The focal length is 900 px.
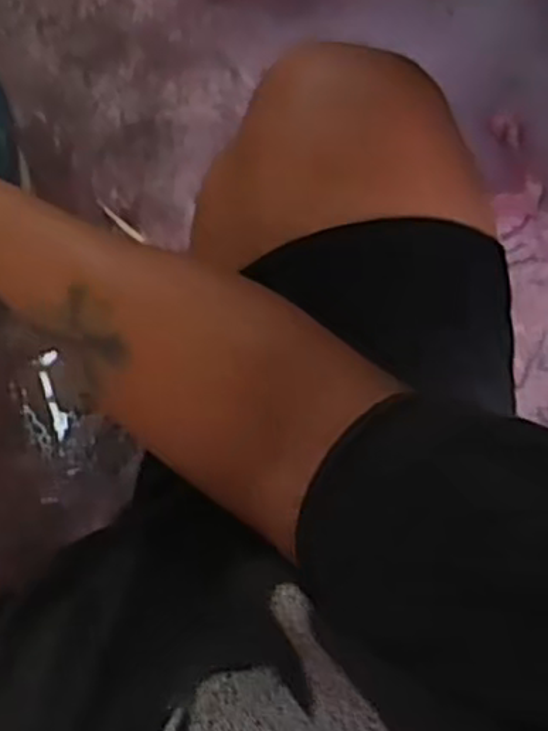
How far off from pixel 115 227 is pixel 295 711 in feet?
1.989

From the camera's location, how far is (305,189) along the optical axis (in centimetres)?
51.7

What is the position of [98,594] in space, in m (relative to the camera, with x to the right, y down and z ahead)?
(-0.087, 0.110, 0.442)

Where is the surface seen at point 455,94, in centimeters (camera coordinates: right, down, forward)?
(17.5, -26.9, 89.8)

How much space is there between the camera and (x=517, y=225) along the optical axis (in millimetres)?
892

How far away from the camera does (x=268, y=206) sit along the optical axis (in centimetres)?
52.0

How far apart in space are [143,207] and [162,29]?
17.4 centimetres

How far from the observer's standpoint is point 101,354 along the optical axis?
443 mm

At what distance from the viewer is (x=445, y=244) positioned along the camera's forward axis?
0.528m

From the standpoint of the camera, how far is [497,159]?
894 mm

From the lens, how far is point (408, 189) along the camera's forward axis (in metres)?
0.516

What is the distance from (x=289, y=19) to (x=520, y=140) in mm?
248

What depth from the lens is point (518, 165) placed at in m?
0.887

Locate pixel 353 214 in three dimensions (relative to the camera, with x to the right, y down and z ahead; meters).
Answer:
(0.043, -0.087, 0.516)

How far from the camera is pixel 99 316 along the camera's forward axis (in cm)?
43.8

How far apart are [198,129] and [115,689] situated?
58.7cm
